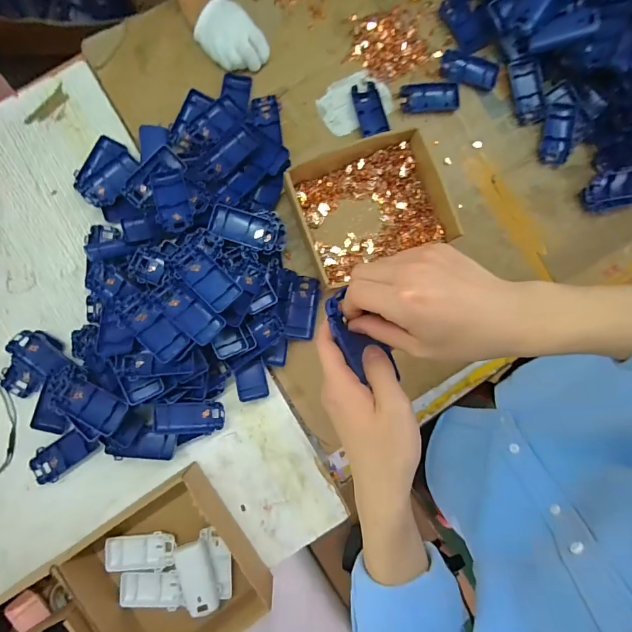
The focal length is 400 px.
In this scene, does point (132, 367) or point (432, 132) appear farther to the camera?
point (432, 132)

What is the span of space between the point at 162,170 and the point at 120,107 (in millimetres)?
144

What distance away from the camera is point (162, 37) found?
61.5 centimetres

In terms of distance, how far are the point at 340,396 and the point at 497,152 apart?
0.527 metres

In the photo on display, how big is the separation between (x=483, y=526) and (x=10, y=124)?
85.0cm

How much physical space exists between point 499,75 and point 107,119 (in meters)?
0.613

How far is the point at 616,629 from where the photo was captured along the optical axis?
23.9 centimetres

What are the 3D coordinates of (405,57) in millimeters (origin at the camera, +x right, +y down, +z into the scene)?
(141, -405, 622)

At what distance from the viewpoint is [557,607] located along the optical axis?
0.917 feet

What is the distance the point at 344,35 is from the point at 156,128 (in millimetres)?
331

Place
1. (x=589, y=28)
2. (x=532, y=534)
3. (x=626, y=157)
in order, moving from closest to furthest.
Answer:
1. (x=532, y=534)
2. (x=589, y=28)
3. (x=626, y=157)

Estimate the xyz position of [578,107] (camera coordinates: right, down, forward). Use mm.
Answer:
(398, -317, 603)

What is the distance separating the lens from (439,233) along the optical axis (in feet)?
1.951

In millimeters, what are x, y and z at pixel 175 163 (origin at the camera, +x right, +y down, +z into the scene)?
(-204, -222, 576)

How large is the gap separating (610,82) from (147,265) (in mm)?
715

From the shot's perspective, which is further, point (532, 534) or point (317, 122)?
point (317, 122)

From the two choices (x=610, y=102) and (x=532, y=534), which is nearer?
(x=532, y=534)

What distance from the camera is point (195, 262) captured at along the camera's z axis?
0.513 meters

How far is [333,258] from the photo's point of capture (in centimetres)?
61.4

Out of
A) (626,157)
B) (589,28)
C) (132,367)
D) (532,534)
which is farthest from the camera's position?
(626,157)

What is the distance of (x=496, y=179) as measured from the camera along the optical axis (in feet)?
2.049

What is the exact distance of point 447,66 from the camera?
618 millimetres

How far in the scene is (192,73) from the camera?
0.623 metres
